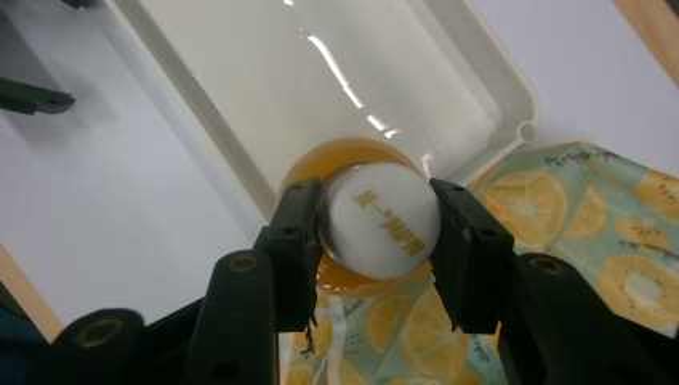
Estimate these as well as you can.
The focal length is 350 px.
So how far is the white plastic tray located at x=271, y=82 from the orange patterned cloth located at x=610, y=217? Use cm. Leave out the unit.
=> 25.3
